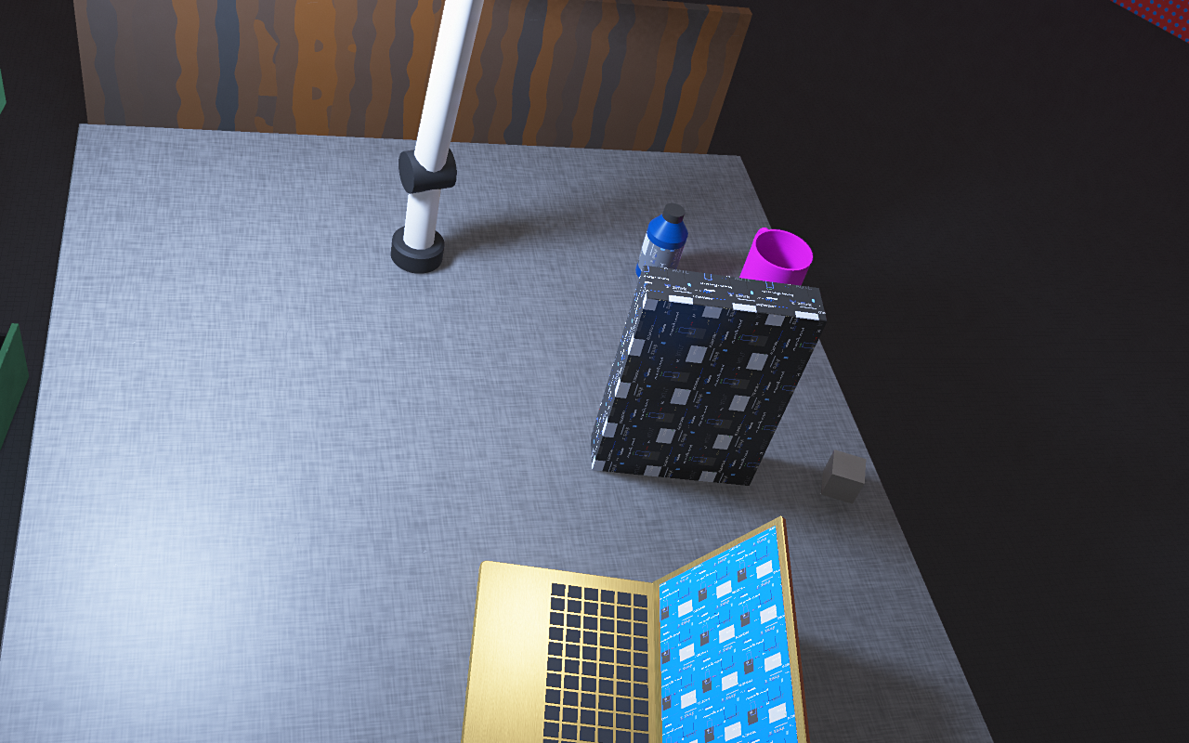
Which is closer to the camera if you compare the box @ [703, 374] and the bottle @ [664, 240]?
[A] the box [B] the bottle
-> A
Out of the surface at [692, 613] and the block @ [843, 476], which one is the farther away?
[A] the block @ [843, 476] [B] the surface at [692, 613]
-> A
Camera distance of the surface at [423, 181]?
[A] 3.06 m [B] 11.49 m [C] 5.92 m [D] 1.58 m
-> D
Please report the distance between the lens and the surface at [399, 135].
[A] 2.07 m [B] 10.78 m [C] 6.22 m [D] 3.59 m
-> A
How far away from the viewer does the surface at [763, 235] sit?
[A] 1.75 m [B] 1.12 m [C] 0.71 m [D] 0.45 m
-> A
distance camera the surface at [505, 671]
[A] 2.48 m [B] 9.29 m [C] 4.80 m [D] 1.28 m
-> D
